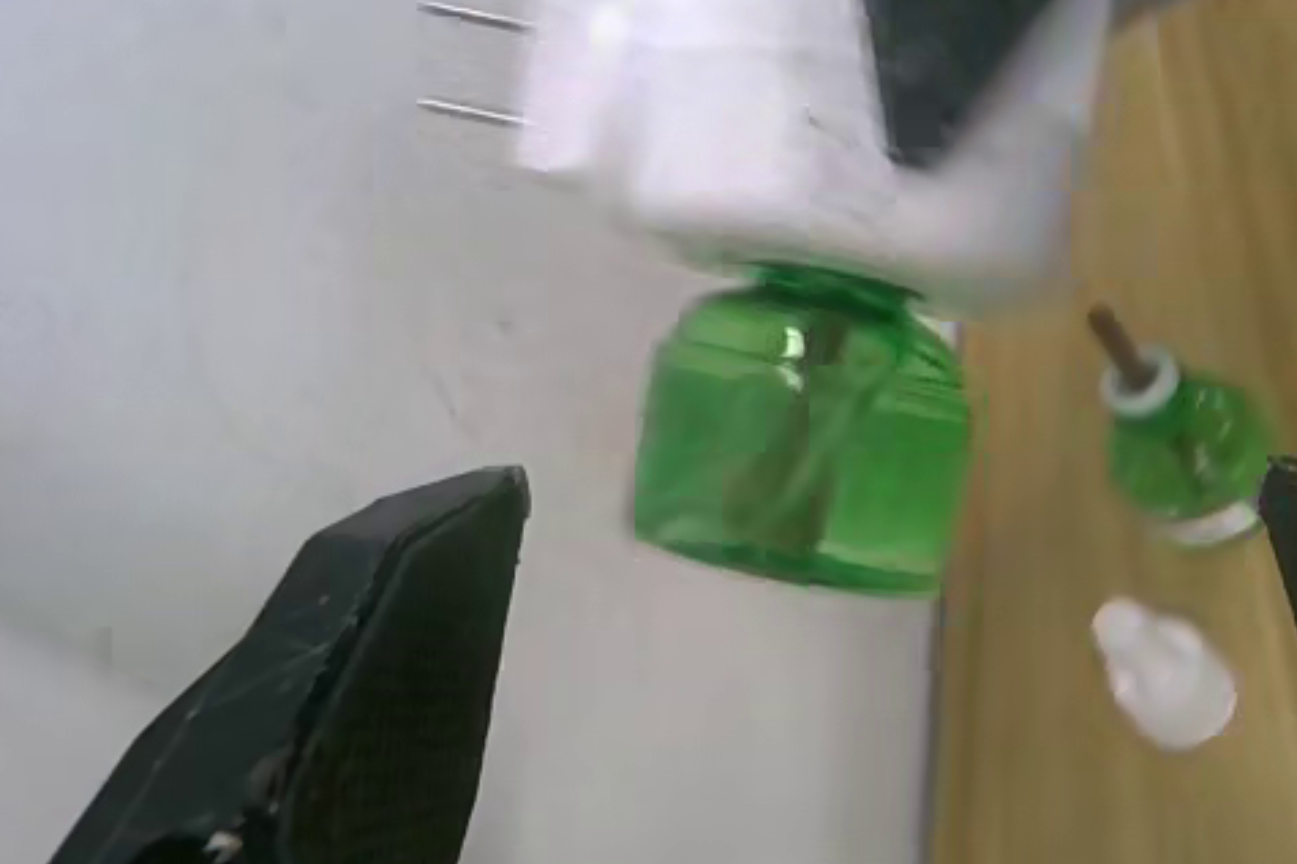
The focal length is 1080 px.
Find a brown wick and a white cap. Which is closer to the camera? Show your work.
Brown wick: pixel (1132, 369), depth ~ 29.6 cm
White cap: pixel (1170, 680), depth ~ 26.8 cm
Compare the depths: 26.8 < 29.6
Closer to the camera: white cap
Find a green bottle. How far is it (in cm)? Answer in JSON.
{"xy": [805, 429], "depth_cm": 11.0}
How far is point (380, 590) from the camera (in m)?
0.071
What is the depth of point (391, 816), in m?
0.068
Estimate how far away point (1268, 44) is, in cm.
47.6
